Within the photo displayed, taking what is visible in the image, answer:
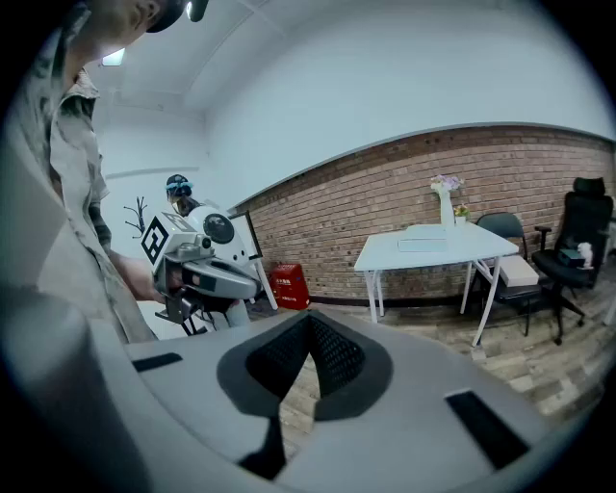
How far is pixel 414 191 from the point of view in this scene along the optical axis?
3.070ft

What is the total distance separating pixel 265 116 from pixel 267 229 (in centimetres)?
131.8

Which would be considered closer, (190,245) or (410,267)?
(190,245)

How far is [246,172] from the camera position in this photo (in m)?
1.54

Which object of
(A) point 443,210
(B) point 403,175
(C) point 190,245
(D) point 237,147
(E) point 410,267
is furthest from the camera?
(D) point 237,147

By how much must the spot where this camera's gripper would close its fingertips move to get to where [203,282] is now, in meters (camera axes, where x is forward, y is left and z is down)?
(0.046, 0.123, -0.002)

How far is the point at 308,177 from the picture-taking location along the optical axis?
53.11 inches

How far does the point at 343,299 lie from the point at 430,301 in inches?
35.12

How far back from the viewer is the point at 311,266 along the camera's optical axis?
1.64m

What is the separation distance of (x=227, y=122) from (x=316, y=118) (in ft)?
4.59

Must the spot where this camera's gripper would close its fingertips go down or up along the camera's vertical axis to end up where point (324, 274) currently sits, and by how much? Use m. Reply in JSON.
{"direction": "down", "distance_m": 0.323}

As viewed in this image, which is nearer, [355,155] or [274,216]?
[355,155]

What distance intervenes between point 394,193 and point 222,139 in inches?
87.80

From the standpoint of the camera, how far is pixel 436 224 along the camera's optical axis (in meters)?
0.89

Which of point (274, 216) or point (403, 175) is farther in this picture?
point (274, 216)

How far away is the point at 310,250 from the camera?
5.180 feet

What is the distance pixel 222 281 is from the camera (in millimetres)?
155

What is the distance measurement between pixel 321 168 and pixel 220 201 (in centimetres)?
161.9

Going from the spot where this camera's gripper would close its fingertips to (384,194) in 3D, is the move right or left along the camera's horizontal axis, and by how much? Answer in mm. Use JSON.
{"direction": "right", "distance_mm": 604}

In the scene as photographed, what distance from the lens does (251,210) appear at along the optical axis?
6.226ft

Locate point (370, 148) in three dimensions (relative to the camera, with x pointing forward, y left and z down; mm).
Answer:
(1004, -484, -737)

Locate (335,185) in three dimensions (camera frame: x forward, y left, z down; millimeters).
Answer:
(1243, -231, -495)

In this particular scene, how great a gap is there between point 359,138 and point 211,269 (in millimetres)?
1174

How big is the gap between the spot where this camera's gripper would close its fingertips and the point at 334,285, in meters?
1.54

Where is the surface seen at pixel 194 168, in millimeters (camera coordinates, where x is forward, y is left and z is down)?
(1693, 1691, -1060)

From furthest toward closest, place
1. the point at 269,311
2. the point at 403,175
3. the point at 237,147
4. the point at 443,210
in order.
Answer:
1. the point at 269,311
2. the point at 237,147
3. the point at 403,175
4. the point at 443,210

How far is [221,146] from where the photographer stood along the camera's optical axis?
5.442 ft
